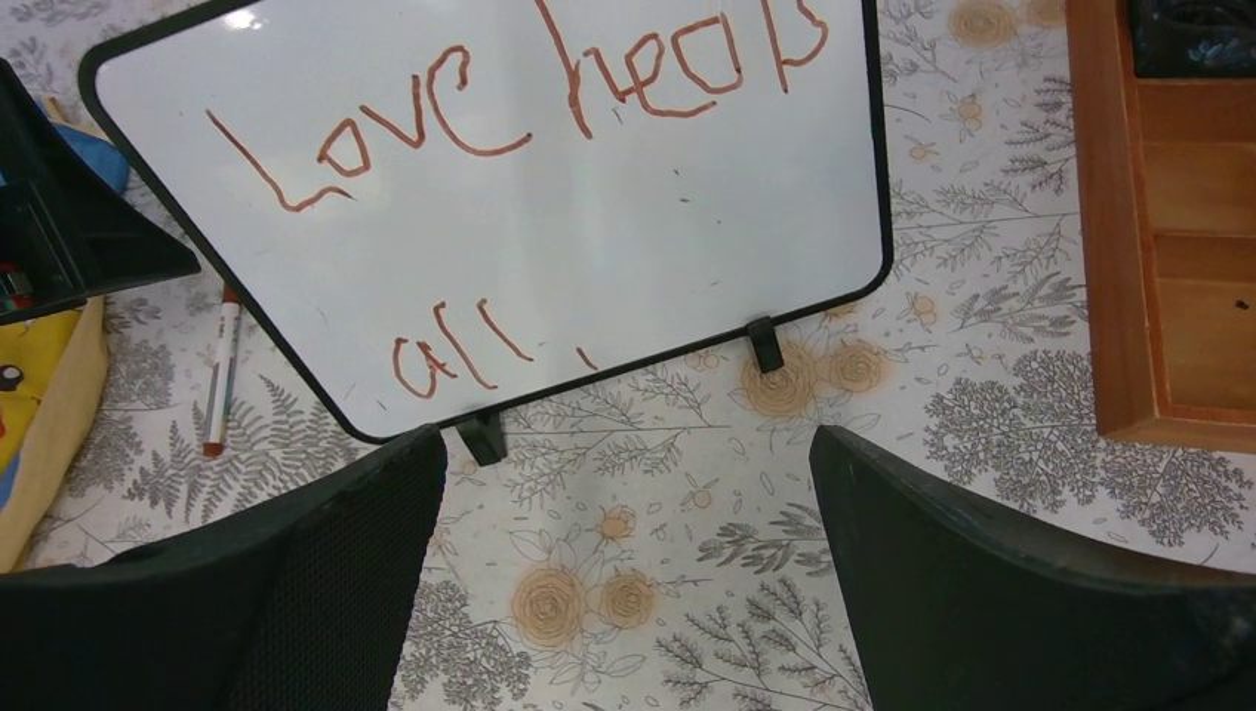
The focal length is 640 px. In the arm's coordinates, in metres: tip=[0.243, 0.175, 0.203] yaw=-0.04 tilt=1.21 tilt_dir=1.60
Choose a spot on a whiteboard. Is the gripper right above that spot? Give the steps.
Whiteboard: pixel (508, 191)
Spot straight below the gripper: (700, 517)
Gap right in the picture ≈ -0.068 m
Gap up in the picture ≈ 0.128 m
Picture right, in the arm's axes = (cos(yaw), sin(yaw)) = (cos(-0.04), sin(-0.04)) = (0.999, -0.040)
Picture up, in the arm's axes = (-sin(yaw), cos(yaw)) = (0.040, 0.999)
Move = gap right × picture right + gap up × picture up = -0.068 × (0.999, -0.040) + 0.128 × (0.040, 0.999) = (-0.063, 0.131) m
New position = tip + move = (0.243, 0.175) + (-0.063, 0.131) = (0.180, 0.306) m
Distance to move = √((-0.063)² + 0.131²) = 0.145 m
Lined up (within 0.02 m)? 0.145 ≥ 0.02, so no
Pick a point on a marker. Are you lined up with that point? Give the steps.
Marker: pixel (228, 326)
Spot straight below the gripper: (700, 517)
Gap right in the picture ≈ -0.301 m
Gap up in the picture ≈ 0.125 m
Picture right, in the arm's axes = (cos(yaw), sin(yaw)) = (cos(-0.04), sin(-0.04)) = (0.999, -0.040)
Picture up, in the arm's axes = (-sin(yaw), cos(yaw)) = (0.040, 0.999)
Move = gap right × picture right + gap up × picture up = -0.301 × (0.999, -0.040) + 0.125 × (0.040, 0.999) = (-0.296, 0.137) m
New position = tip + move = (0.243, 0.175) + (-0.296, 0.137) = (-0.053, 0.312) m
Distance to move = √((-0.296)² + 0.137²) = 0.326 m
Lined up (within 0.02 m)? 0.326 ≥ 0.02, so no
